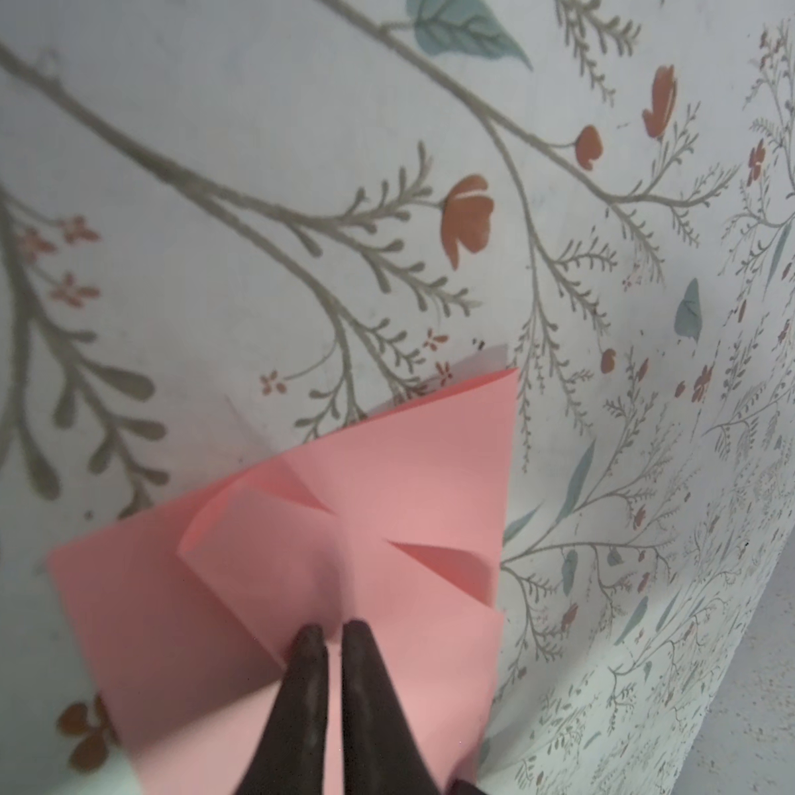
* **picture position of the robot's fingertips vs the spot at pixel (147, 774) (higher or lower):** Higher.
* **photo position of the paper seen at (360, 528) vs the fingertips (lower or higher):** Higher.
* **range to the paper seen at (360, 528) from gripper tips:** 25 mm.
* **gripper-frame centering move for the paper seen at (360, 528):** Right 5 mm, then up 21 mm.
